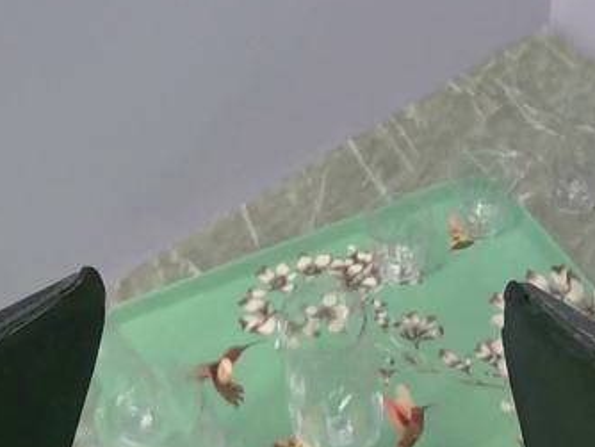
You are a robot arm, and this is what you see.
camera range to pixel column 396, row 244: 27.3 inches
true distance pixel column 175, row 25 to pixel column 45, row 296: 19.7 inches
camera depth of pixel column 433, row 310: 25.1 inches
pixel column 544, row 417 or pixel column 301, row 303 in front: pixel column 544, row 417
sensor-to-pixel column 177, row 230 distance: 28.8 inches
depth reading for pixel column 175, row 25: 23.4 inches
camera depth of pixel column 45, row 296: 5.2 inches
